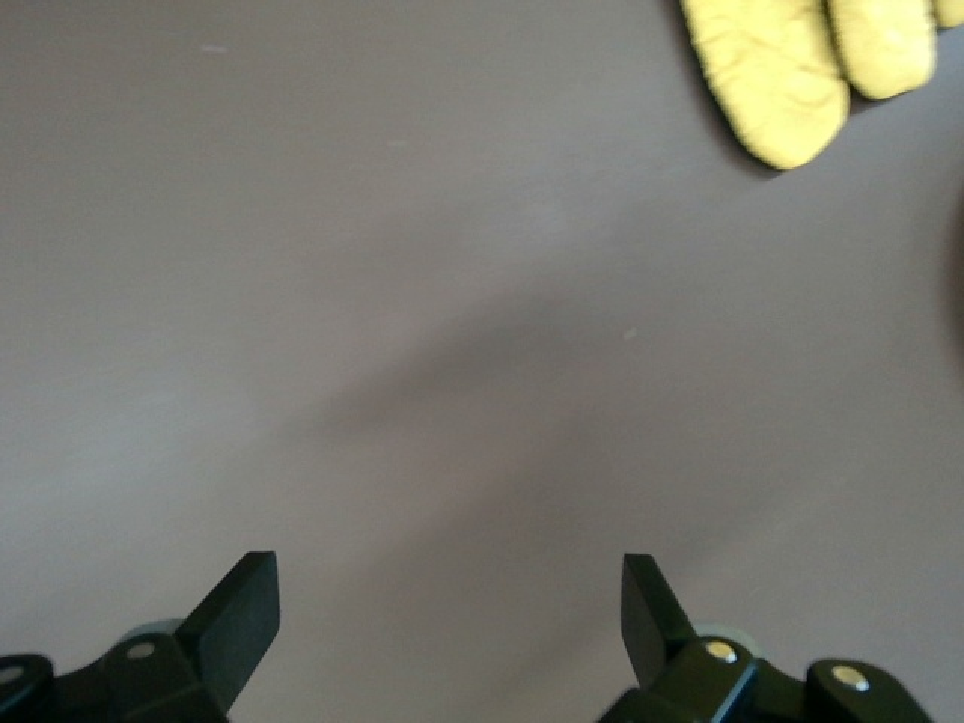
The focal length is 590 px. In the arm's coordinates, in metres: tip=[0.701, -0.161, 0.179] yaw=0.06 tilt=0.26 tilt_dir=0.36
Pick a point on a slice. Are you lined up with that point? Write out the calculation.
Slice: pixel (764, 51)
Going straight down, the gripper lands at: (394, 476)
Gap right in the image ≈ 0.237 m
Gap up in the image ≈ 0.258 m
Image right, in the arm's axes = (cos(yaw), sin(yaw)) = (cos(0.06), sin(0.06)) = (0.998, 0.060)
Image up, in the arm's axes = (-sin(yaw), cos(yaw)) = (-0.060, 0.998)
Move = gap right · image right + gap up · image up = 0.237 · (0.998, 0.060) + 0.258 · (-0.060, 0.998) = (0.221, 0.272) m
New position = tip + move = (0.701, -0.161) + (0.221, 0.272) = (0.922, 0.111) m
Length of the move = √(0.221² + 0.272²) = 0.350 m
Lined up (within 0.02 m)? 0.350 ≥ 0.02, so no
